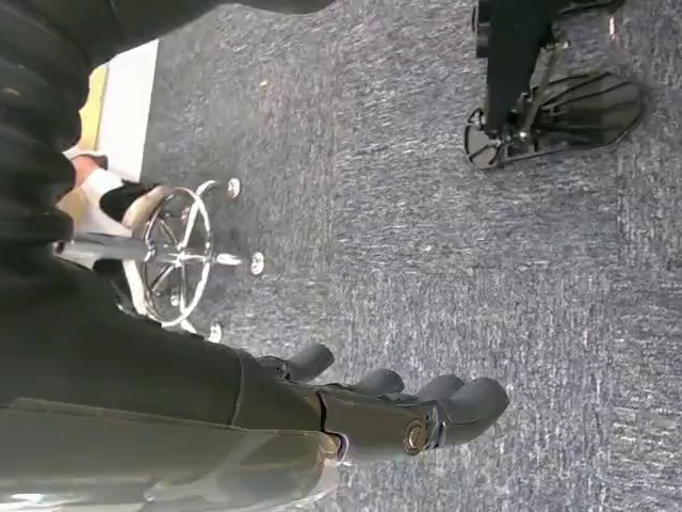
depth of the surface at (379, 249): 82.8 cm
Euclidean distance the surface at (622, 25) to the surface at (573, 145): 17.1 cm
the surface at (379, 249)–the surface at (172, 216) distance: 70.7 cm
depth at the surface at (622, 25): 58.5 cm
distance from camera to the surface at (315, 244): 94.4 cm
